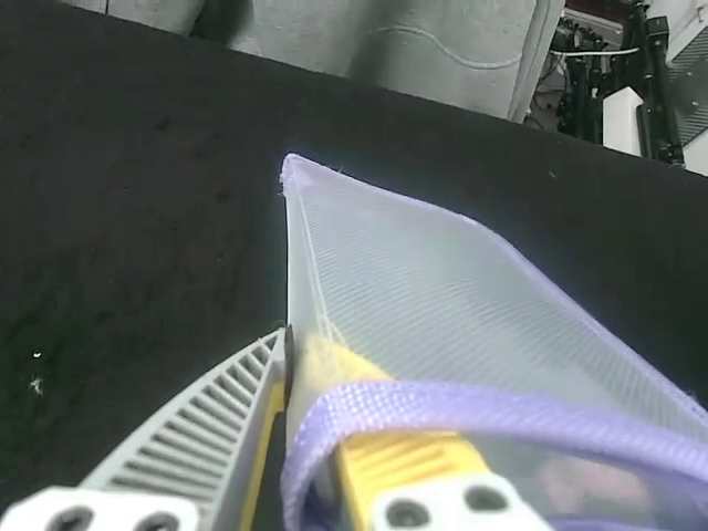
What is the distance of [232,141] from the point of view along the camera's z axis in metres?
0.348

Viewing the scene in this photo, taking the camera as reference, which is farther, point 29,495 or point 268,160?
point 268,160

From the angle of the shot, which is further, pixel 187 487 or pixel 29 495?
pixel 29 495

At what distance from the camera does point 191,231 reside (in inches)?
12.51

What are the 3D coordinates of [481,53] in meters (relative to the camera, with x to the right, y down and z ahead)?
(0.145, -0.213, 0.525)

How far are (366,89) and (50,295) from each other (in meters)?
0.254

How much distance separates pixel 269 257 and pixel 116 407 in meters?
0.119

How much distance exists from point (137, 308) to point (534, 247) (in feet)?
0.838

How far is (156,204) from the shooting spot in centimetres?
32.3

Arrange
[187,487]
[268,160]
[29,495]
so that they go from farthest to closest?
1. [268,160]
2. [29,495]
3. [187,487]

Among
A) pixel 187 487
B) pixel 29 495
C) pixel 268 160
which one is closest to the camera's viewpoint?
pixel 187 487

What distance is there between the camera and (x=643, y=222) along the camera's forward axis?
0.356 metres

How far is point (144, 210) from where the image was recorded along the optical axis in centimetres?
32.0

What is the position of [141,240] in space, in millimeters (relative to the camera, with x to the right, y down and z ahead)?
(-124, -11, 312)

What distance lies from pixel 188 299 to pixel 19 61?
22.2 centimetres

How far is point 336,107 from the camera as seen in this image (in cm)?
36.8

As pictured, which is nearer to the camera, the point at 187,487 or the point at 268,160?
the point at 187,487

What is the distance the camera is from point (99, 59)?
0.365m

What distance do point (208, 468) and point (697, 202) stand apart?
0.407 meters

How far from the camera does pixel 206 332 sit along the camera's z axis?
293 mm

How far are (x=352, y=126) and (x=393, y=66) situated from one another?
220 millimetres

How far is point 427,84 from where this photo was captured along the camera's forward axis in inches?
21.94

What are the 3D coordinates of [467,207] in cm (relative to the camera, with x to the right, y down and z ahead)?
(8.6, -3.5, 34.6)
